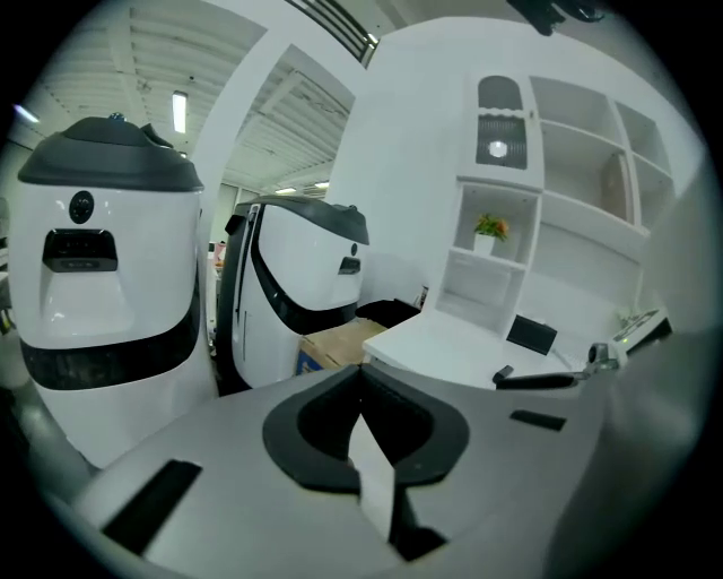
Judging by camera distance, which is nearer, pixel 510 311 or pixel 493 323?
pixel 510 311

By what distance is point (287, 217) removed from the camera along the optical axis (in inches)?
20.67

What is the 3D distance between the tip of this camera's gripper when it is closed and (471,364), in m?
0.302

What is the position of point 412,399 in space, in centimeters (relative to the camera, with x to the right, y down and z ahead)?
(2.4, 5.1, 6.4)

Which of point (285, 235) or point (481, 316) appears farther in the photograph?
point (481, 316)

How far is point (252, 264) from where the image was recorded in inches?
22.47

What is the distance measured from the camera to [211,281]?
103.8 centimetres

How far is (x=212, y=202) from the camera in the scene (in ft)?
2.336

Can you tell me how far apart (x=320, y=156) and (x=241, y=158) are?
77.14 inches

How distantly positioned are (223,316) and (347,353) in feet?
2.374

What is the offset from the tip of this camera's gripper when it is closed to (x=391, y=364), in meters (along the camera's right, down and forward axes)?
(0.046, 0.083, 0.159)

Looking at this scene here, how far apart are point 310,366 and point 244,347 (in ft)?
1.421

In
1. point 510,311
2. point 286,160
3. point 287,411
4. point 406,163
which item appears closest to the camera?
point 287,411

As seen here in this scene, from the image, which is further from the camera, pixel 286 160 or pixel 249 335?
pixel 286 160

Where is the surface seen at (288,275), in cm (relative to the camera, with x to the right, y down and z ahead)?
(-23.6, -2.9, 54.4)

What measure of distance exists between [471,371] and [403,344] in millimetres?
142

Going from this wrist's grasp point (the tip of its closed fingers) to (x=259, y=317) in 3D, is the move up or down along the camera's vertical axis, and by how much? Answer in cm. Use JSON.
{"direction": "down", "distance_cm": 6.8}

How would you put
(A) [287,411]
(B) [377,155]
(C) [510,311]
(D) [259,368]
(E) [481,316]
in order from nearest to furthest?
(A) [287,411], (C) [510,311], (D) [259,368], (E) [481,316], (B) [377,155]

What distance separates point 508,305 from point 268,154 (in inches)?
168.95

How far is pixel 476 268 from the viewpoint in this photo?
67.0 centimetres

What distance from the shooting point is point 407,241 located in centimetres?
88.4

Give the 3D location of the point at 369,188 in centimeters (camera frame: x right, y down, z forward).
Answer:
(7.0, -62.5, 102.3)

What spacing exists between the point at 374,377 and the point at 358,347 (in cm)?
34.3

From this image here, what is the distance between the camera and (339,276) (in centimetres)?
66.3

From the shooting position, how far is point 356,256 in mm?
728

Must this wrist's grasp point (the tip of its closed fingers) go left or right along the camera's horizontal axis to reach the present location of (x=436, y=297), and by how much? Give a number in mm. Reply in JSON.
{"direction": "right", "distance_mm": 268}

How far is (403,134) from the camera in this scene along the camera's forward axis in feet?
2.811
